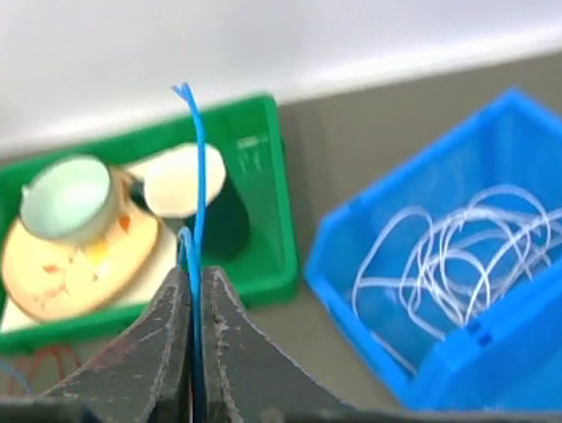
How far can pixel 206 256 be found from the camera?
0.65 m

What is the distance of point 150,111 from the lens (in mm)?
839

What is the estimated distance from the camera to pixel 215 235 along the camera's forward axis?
0.62 m

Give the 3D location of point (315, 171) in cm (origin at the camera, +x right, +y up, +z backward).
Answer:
(3.7, 4.5, -71.1)

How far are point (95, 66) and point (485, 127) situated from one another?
1.568 feet

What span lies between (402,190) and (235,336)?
47.2cm

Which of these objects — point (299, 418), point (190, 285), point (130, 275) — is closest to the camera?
point (299, 418)

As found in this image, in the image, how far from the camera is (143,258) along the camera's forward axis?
0.66 metres

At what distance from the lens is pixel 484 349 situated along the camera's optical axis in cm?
44.7

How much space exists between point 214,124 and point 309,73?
0.14 meters

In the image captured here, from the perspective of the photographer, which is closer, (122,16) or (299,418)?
(299,418)

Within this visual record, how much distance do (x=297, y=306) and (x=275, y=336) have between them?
1.47 inches

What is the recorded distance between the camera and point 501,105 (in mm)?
557

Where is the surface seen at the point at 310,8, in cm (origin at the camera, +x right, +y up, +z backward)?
(3.2, 22.8, -71.0)

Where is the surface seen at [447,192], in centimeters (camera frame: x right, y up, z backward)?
(15.1, 1.8, -59.8)

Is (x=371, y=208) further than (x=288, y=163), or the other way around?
(x=288, y=163)

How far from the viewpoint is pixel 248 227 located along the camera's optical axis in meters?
0.66

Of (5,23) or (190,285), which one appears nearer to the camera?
(190,285)

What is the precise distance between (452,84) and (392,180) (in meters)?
0.24

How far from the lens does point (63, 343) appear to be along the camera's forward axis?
65.7cm

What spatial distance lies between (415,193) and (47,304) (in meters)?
0.40

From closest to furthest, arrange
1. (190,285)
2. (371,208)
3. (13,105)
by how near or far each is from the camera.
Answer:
(190,285), (371,208), (13,105)

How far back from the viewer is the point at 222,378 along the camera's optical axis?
0.280 ft
